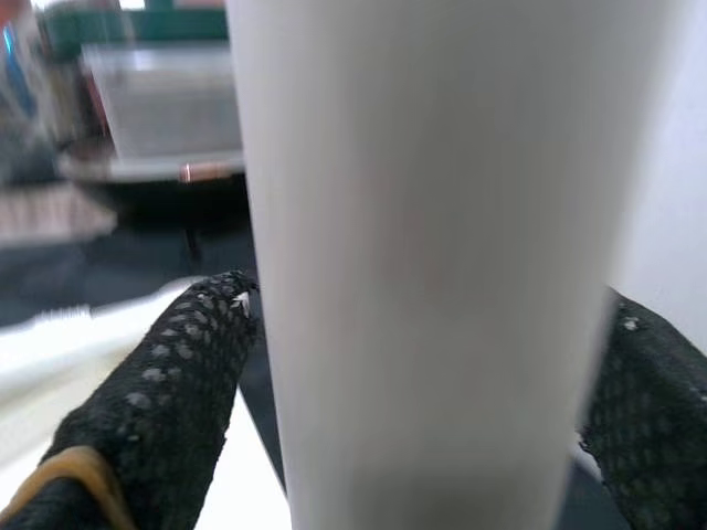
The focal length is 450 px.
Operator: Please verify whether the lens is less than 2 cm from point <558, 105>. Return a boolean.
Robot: false
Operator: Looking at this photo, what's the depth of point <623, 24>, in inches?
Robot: 1.5 in
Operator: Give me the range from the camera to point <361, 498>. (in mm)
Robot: 62 mm
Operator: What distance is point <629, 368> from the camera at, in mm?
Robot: 62 mm
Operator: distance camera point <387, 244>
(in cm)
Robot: 4.6 cm
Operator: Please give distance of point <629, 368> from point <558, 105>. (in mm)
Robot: 43 mm
